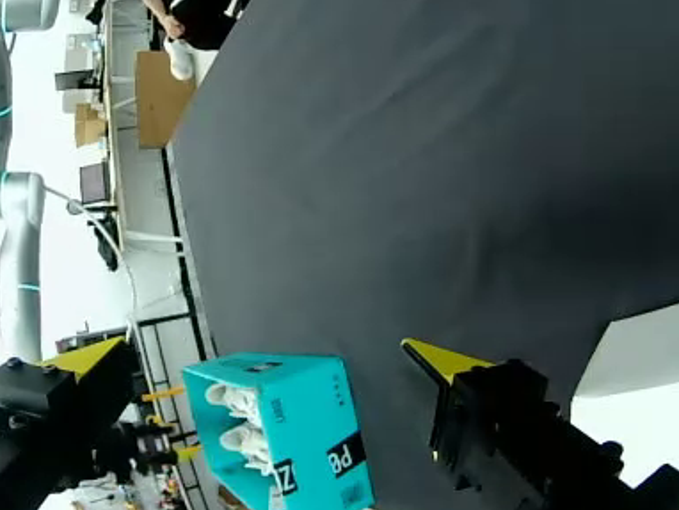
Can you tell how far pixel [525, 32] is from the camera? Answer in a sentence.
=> The camera depth at pixel [525, 32] is 27.8 centimeters.
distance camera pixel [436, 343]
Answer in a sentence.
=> The z-distance from the camera to pixel [436, 343] is 43.3 centimeters.
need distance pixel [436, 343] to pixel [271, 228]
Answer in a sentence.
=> Pixel [436, 343] and pixel [271, 228] sit about 37.9 centimeters from each other.
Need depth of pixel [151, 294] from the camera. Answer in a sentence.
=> Along the camera's viewing axis, pixel [151, 294] is 302.8 centimeters out.
